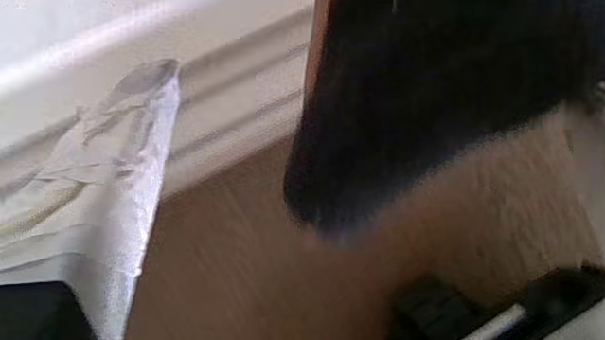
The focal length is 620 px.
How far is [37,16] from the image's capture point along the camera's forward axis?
1.706 ft

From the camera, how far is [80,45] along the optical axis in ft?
1.761

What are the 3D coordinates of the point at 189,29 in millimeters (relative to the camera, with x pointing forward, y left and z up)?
(565, 104, 131)

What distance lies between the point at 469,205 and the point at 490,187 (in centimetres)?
3.5

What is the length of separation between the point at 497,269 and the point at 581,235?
12.6 cm

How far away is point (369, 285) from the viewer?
0.715 metres

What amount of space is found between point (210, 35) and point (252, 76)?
5.5cm

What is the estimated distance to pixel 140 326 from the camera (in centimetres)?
64.8

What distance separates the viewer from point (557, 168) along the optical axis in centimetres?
75.6

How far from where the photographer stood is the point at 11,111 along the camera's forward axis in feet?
1.737

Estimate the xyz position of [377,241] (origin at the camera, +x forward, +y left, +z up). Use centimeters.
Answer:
(70.7, -8.6, -7.9)

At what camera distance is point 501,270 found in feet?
2.497

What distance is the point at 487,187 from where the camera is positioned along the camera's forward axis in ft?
2.417

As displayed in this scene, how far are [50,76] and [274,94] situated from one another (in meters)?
0.201

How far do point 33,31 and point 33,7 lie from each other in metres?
0.021

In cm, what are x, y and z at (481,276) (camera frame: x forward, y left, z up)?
(75.6, -21.8, -12.8)

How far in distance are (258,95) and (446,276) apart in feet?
1.081

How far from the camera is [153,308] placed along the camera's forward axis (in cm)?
64.8
